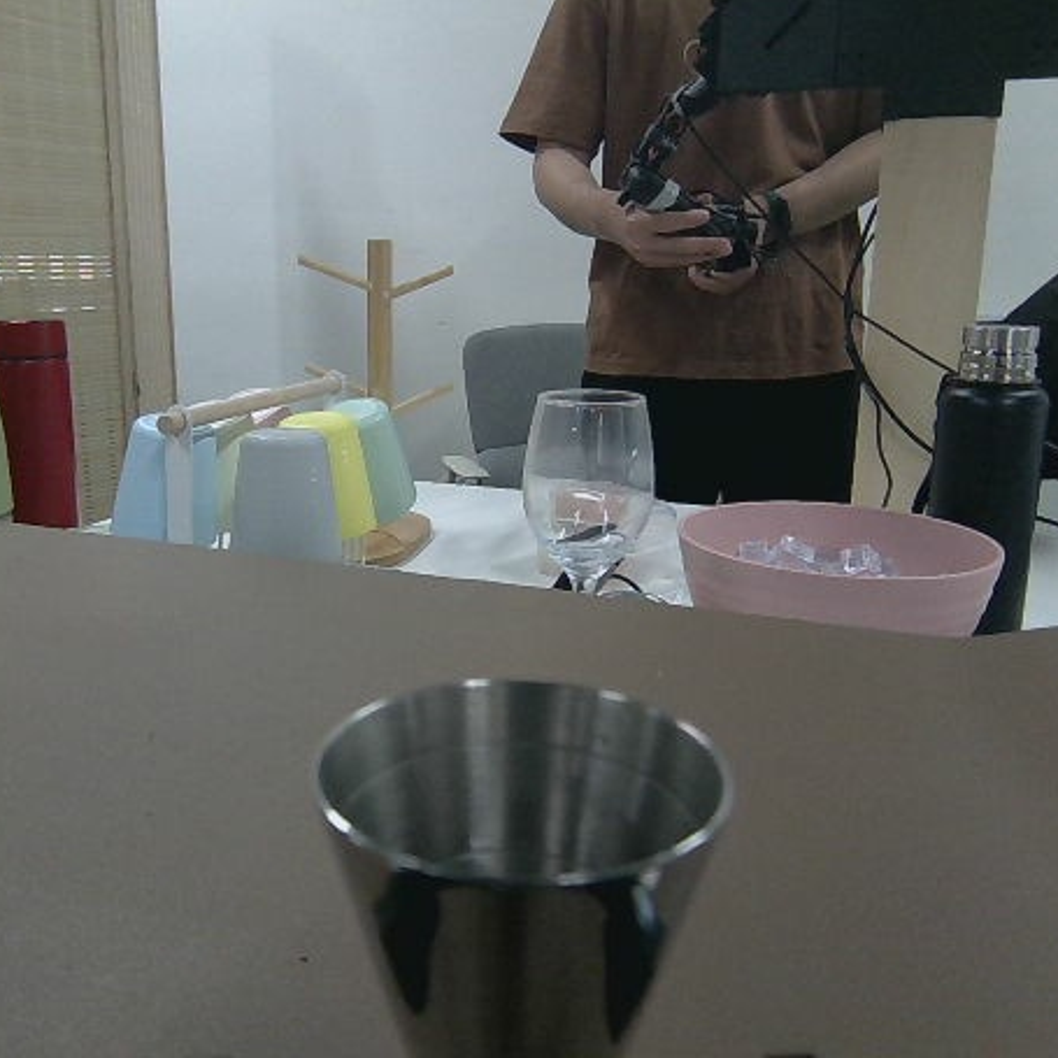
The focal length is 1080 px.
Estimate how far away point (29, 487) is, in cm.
85.5
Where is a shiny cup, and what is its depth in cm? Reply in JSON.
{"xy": [522, 826], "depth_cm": 14.6}
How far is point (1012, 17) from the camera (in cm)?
93.4
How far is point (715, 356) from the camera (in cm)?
141.5
